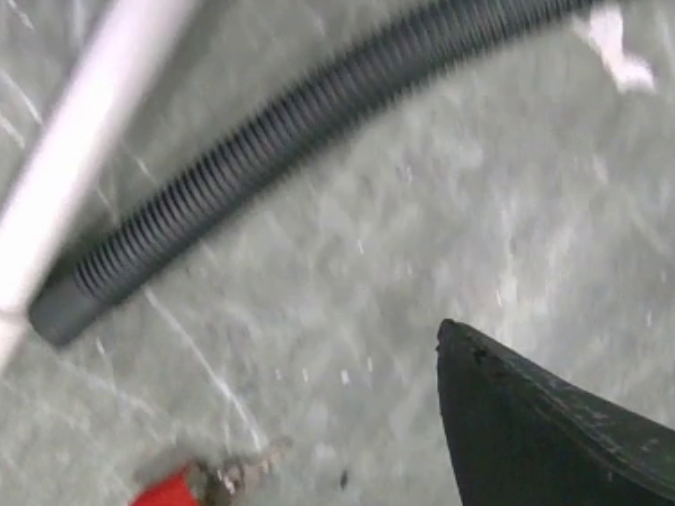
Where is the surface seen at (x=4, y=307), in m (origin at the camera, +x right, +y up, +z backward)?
(-0.123, -0.020, -0.274)

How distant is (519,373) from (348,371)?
0.193m

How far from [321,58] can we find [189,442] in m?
0.163

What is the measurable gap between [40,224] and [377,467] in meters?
0.163

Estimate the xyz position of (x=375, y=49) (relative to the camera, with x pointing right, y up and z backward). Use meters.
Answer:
(0.011, 0.066, -0.254)

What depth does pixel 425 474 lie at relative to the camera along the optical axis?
1.042 feet

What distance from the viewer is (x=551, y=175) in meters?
0.282

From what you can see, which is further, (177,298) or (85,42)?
(177,298)

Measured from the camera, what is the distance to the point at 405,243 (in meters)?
0.291

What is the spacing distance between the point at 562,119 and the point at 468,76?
35 millimetres

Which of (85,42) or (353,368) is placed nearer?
(85,42)

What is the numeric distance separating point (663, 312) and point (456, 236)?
0.258 feet

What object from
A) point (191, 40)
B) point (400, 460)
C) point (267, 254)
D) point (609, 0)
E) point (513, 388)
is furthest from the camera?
point (400, 460)

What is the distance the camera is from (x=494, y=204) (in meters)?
0.285

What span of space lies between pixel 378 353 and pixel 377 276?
0.103 ft

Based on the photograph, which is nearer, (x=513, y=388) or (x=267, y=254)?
(x=513, y=388)

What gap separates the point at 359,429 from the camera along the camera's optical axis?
31.3cm

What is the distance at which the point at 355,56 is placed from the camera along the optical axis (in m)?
0.255

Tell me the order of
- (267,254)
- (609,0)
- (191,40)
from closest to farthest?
(609,0)
(191,40)
(267,254)

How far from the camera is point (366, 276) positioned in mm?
295

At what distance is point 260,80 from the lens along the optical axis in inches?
10.82

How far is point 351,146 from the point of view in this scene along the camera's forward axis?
11.06 inches

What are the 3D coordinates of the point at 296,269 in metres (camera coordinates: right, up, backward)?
(-0.017, -0.006, -0.295)
